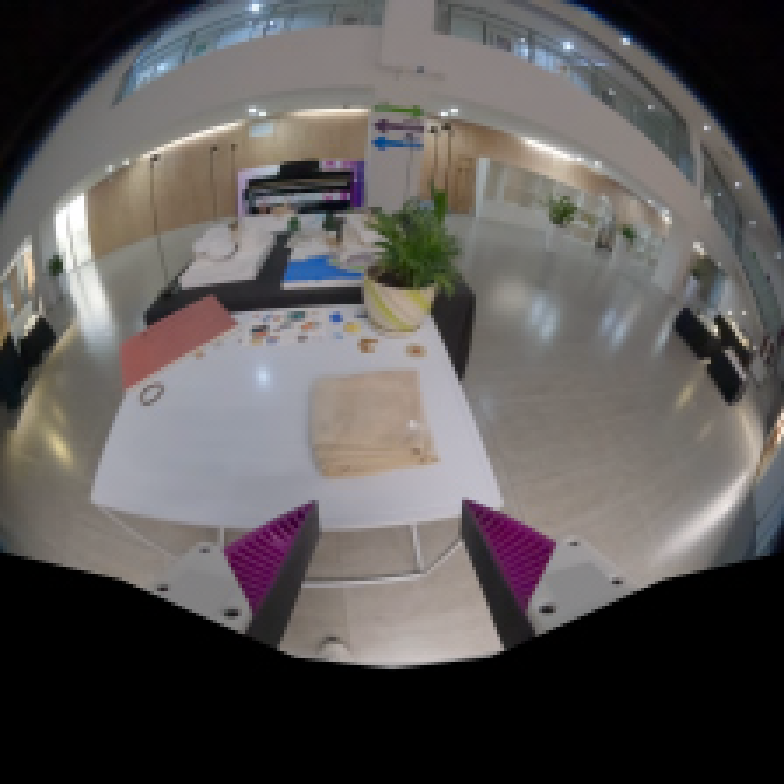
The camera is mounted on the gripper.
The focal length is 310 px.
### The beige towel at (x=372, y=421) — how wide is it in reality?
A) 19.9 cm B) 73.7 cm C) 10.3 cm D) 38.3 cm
A) 19.9 cm

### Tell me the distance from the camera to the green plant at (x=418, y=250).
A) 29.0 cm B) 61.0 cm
B) 61.0 cm

